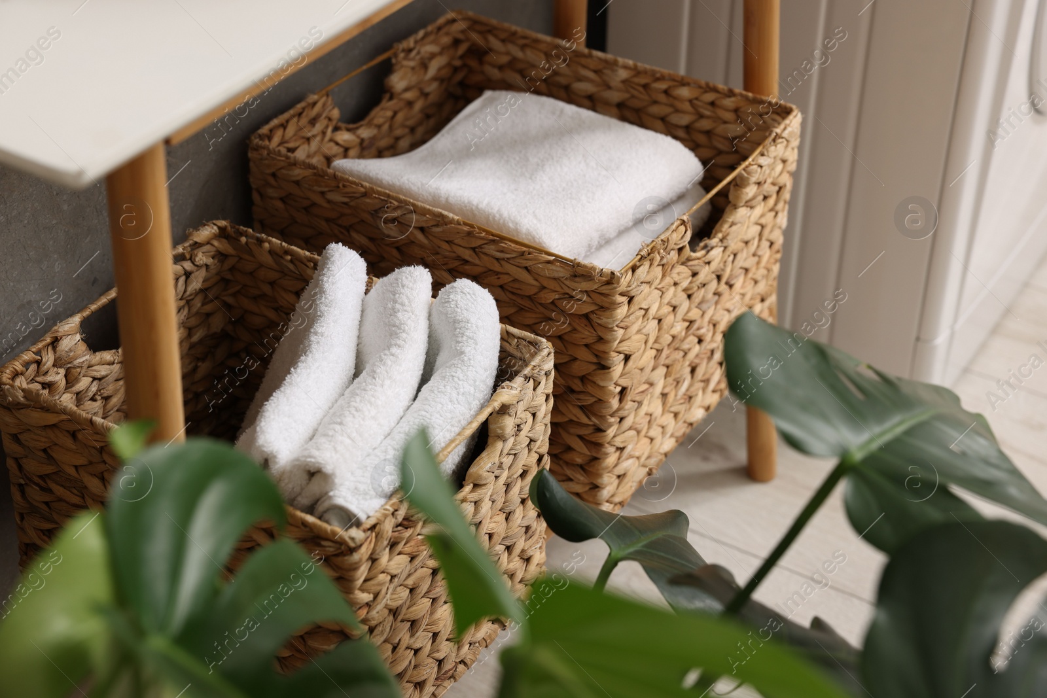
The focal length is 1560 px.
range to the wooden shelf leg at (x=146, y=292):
88.9 centimetres
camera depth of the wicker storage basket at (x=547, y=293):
114.3 centimetres
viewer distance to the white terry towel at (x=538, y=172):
125.8 centimetres
